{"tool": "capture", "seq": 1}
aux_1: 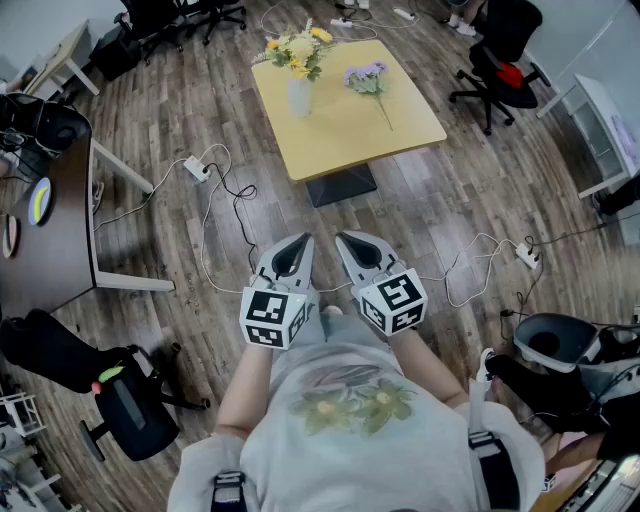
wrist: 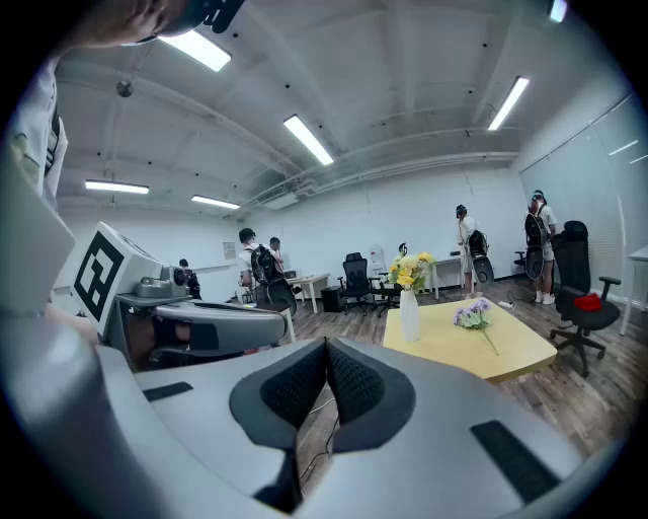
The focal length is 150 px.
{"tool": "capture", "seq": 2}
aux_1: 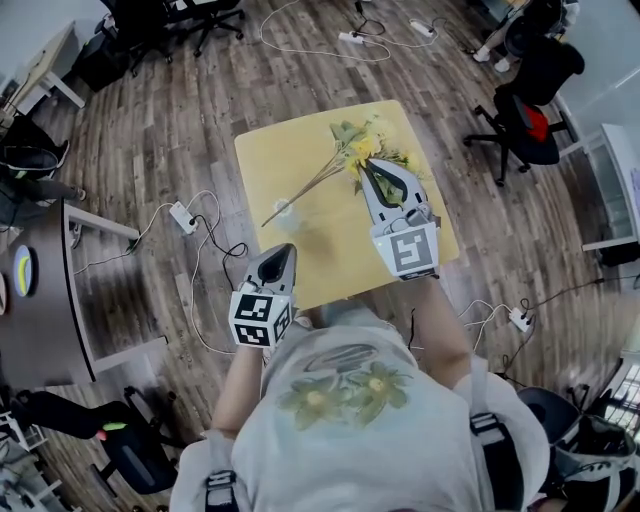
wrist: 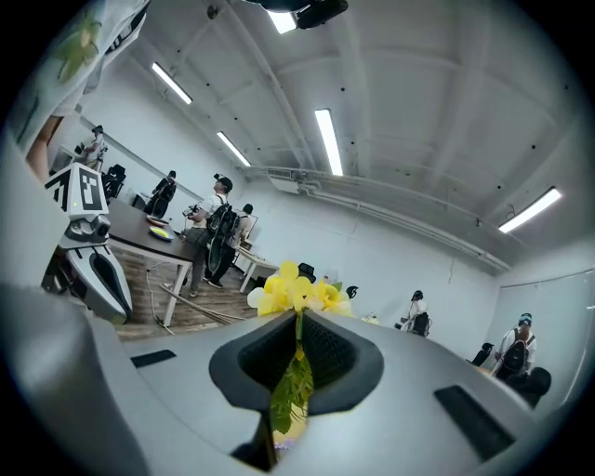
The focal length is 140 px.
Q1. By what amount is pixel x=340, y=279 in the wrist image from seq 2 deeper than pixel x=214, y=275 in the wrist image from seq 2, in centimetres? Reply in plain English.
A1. From the viewpoint, pixel x=340, y=279 in the wrist image from seq 2 is farther than pixel x=214, y=275 in the wrist image from seq 2 by approximately 76 cm.

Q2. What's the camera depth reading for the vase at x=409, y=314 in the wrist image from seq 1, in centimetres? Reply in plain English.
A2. The camera sees the vase at x=409, y=314 in the wrist image from seq 1 at a depth of 55 cm.

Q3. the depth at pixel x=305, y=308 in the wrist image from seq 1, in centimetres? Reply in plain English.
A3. The distance between the lens and pixel x=305, y=308 in the wrist image from seq 1 is 405 cm.

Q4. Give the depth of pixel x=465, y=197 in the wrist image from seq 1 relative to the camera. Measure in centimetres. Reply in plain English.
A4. The scene depth at pixel x=465, y=197 in the wrist image from seq 1 is 290 cm.

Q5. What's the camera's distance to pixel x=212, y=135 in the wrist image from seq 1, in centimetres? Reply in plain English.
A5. In camera coordinates, pixel x=212, y=135 in the wrist image from seq 1 has a depth of 201 cm.

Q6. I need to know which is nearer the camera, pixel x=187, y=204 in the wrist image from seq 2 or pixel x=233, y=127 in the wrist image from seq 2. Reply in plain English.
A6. Of pixel x=187, y=204 in the wrist image from seq 2 and pixel x=233, y=127 in the wrist image from seq 2, the shallower in depth is pixel x=233, y=127 in the wrist image from seq 2.

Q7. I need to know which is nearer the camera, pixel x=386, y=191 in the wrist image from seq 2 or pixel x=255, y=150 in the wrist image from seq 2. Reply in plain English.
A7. Weighing pixel x=386, y=191 in the wrist image from seq 2 against pixel x=255, y=150 in the wrist image from seq 2 for camera distance, the nearer is pixel x=386, y=191 in the wrist image from seq 2.

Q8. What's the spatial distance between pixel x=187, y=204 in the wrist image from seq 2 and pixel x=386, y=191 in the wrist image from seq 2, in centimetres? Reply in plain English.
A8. A string stretched from pixel x=187, y=204 in the wrist image from seq 2 to pixel x=386, y=191 in the wrist image from seq 2 would measure 632 cm.

